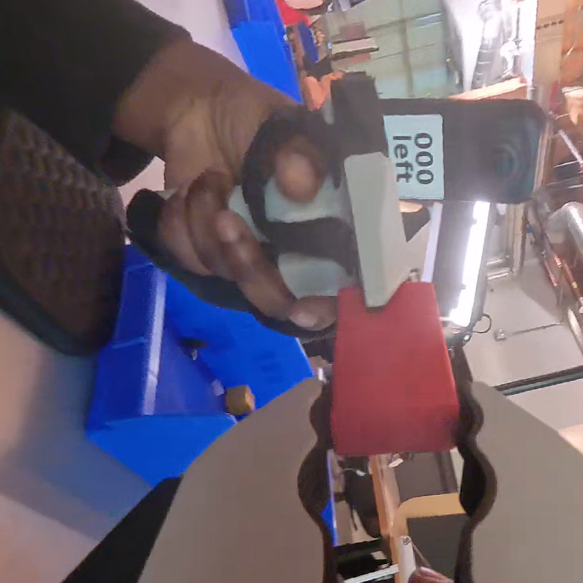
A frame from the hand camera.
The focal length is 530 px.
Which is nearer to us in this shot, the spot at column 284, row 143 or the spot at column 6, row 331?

The spot at column 284, row 143 is the nearer one.

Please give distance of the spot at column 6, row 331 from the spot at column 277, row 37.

Estimated: 1294 mm.

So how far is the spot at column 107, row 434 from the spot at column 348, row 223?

Close to 252 mm.

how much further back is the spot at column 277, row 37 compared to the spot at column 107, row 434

The spot at column 277, row 37 is farther by 1116 mm.

